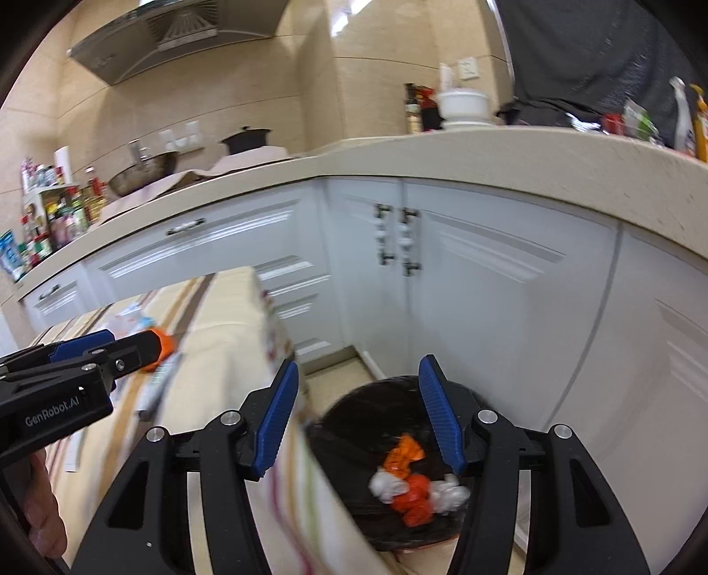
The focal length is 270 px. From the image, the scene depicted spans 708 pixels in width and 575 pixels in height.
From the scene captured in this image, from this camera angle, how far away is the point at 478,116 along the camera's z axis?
62.6cm

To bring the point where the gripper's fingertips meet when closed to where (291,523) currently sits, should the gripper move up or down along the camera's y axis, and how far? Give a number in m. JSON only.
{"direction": "down", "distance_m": 0.140}

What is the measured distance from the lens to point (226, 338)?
0.874ft

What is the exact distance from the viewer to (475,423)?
74 mm

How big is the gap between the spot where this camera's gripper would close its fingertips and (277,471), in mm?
147

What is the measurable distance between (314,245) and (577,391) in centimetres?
77.1

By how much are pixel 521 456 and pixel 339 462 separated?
1.181 feet

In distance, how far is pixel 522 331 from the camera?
0.28 meters

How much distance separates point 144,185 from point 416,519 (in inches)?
44.97

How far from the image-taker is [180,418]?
17.0cm

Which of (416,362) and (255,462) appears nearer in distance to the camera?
(255,462)

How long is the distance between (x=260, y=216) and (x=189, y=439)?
741 mm

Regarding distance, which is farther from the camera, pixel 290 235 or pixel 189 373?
pixel 290 235

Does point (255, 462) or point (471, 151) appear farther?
point (471, 151)

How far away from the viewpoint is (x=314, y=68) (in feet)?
2.60

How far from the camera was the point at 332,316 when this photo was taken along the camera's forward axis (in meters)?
0.97

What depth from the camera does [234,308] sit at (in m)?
0.33

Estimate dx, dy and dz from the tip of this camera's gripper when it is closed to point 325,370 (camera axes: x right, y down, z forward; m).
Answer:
(-0.133, 0.256, 0.935)

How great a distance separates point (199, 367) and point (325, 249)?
0.67 meters

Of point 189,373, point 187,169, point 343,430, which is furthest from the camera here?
point 187,169

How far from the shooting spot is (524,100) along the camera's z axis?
60.3 cm

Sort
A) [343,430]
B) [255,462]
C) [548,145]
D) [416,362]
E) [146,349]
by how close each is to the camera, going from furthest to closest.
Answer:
[416,362] > [343,430] > [548,145] > [146,349] > [255,462]

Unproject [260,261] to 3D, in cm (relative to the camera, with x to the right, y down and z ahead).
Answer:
(-28.9, -10.8, 77.2)

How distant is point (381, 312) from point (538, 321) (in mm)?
443

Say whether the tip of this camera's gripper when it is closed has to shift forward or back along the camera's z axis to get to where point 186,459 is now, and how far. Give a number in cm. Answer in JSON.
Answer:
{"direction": "back", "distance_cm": 6.8}

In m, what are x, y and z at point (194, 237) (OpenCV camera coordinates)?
(-0.462, -0.170, 0.654)

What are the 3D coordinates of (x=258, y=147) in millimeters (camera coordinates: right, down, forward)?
(-362, -547, 836)
